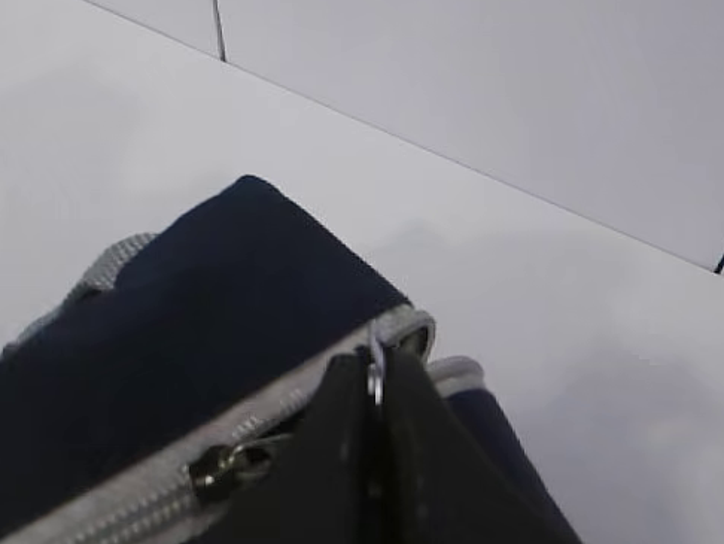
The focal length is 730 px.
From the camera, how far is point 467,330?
420 mm

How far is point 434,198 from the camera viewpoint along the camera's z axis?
0.496 metres

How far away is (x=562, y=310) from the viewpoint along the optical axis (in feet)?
1.412

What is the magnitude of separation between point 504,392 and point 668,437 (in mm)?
84

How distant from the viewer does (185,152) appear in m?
0.523

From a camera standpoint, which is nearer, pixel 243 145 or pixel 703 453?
pixel 703 453

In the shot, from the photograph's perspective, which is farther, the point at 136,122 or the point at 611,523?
the point at 136,122

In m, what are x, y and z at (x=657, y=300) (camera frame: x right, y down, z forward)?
(0.177, 0.017, 0.436)

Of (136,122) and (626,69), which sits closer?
(626,69)

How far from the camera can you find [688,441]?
1.225 ft

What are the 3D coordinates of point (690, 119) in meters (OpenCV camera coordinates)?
(0.182, -0.084, 0.402)

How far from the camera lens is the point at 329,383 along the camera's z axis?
10.4 cm

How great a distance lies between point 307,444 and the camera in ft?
0.291

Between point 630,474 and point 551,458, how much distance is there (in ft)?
0.125

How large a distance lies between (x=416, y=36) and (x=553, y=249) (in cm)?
16.6

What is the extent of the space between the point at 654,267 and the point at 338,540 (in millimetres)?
427

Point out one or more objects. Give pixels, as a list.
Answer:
- slider (219, 471)

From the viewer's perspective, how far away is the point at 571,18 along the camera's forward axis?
16.01 inches
